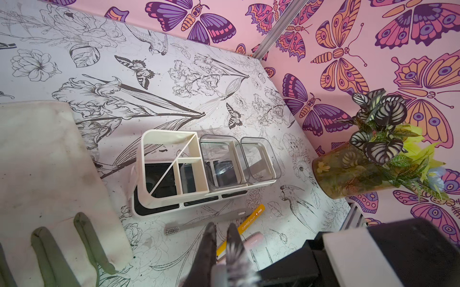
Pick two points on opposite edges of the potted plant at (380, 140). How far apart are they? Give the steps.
True span ≈ 25.9 cm
Opposite edges: (380, 89), (380, 189)
Span in pixels = 189 - 89 = 100 px
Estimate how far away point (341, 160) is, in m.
0.504
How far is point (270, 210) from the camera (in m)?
0.386
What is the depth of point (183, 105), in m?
0.395
